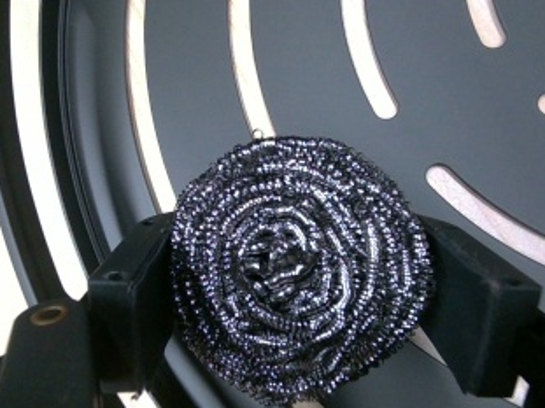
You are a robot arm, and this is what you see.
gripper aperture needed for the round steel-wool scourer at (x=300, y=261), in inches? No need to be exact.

Looks like 2 inches.

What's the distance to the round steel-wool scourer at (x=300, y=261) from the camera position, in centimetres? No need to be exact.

It's about 7 centimetres away.

